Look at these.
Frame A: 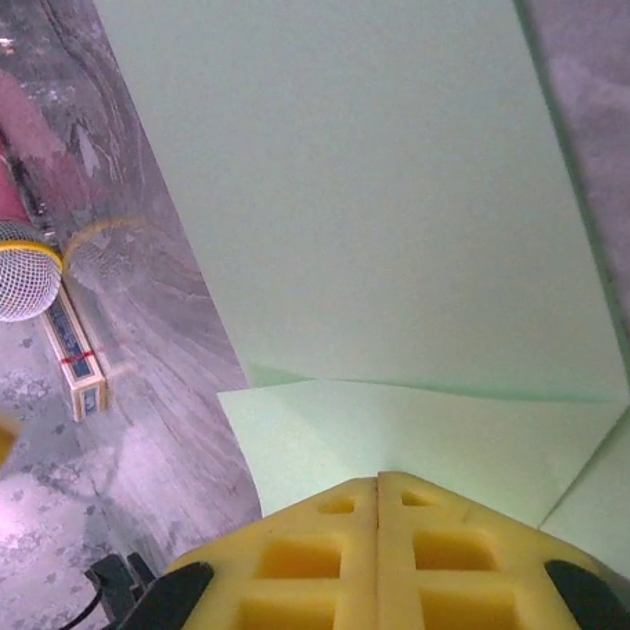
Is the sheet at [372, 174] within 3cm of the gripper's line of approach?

No

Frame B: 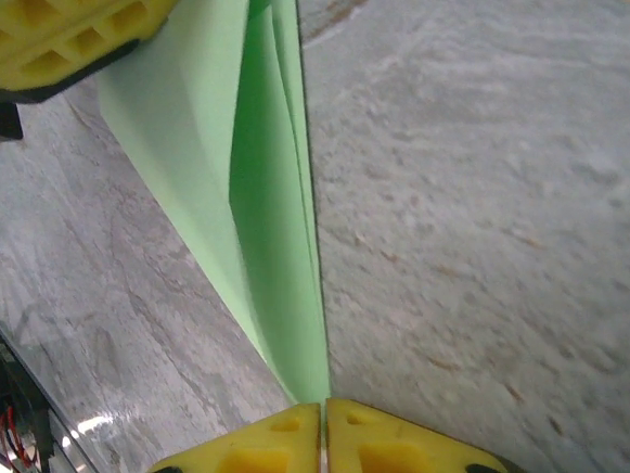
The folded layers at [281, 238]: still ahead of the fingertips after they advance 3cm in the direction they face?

No

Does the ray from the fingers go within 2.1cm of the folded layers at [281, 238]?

No

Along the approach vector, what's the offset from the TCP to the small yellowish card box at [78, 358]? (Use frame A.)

Approx. 20.5cm

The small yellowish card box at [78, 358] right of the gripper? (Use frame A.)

No

